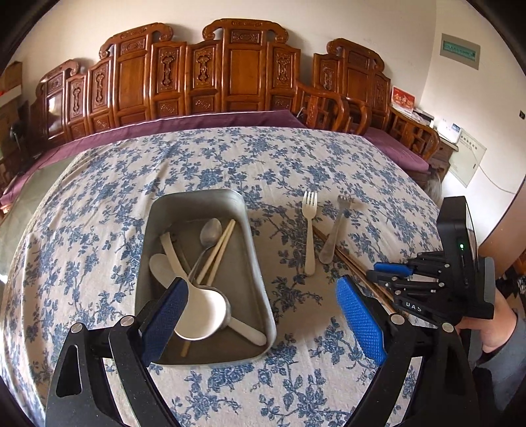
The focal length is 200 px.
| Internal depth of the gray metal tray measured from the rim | 5.0 cm |
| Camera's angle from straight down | 47 degrees |
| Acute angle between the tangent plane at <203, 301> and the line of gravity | 75 degrees |
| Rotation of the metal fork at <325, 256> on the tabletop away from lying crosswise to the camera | 62 degrees |
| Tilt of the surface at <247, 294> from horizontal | 1 degree |
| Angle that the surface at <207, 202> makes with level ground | 82 degrees |
